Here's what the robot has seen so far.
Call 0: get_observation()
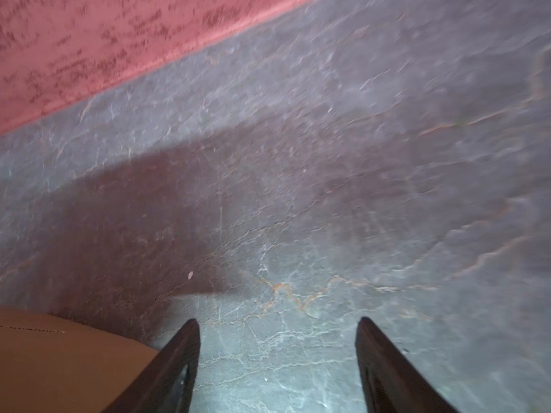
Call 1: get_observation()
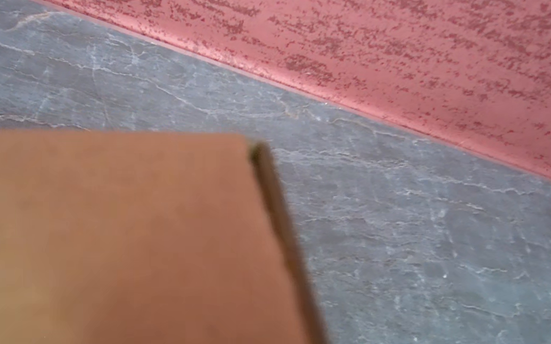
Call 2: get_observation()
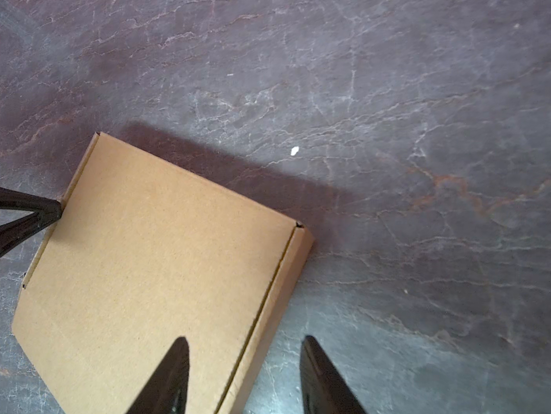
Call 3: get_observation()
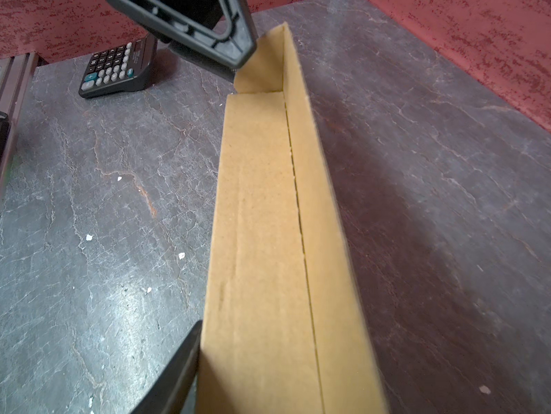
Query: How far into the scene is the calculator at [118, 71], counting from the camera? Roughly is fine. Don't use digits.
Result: Thirty-seven centimetres
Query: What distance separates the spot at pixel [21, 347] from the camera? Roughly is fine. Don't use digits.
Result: Twenty centimetres
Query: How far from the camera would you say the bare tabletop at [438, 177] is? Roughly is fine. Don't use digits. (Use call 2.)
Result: Eighteen centimetres
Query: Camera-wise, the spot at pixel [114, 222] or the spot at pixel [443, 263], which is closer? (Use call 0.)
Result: The spot at pixel [443, 263]
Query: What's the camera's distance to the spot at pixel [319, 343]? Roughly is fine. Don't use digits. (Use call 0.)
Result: Eighteen centimetres
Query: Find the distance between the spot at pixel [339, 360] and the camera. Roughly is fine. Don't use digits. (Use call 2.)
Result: Seventeen centimetres
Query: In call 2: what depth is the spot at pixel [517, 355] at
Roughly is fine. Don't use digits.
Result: Fifteen centimetres
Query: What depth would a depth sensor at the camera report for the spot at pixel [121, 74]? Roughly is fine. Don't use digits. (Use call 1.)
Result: Thirty centimetres
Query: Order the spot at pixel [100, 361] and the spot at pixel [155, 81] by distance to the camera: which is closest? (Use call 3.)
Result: The spot at pixel [100, 361]
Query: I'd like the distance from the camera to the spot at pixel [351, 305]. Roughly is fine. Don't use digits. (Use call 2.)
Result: Seventeen centimetres
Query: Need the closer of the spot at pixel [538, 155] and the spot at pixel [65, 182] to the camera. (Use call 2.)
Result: The spot at pixel [538, 155]
